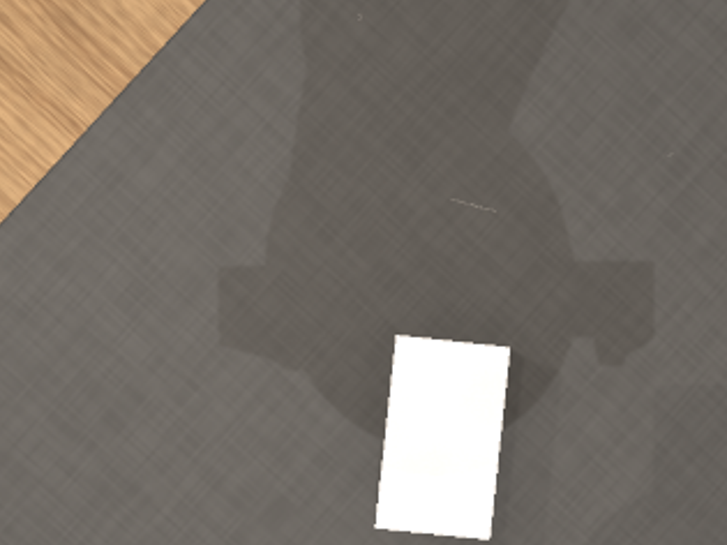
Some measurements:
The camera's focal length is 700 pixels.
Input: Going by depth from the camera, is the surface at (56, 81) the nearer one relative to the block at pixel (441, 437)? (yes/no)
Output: No
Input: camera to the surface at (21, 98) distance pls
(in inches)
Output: Maybe 43 inches.
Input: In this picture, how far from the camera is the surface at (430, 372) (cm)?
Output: I'd say 22 centimetres.
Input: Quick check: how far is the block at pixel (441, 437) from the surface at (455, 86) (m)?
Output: Estimated: 0.12 metres.
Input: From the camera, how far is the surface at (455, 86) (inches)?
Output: Looks like 10 inches.
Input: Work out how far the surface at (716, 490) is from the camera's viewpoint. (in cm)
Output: About 22 centimetres.
